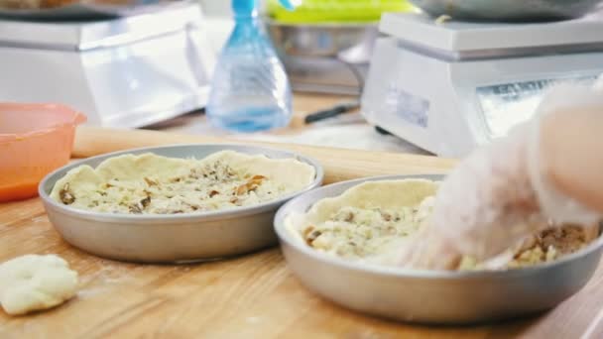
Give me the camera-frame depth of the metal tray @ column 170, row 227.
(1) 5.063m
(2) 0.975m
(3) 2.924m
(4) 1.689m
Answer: 2
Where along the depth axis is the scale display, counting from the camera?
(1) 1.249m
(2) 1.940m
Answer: 1
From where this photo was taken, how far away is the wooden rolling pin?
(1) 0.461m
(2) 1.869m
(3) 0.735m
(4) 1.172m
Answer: 4
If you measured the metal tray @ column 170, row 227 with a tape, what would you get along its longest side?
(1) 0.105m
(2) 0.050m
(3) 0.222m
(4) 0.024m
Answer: 3
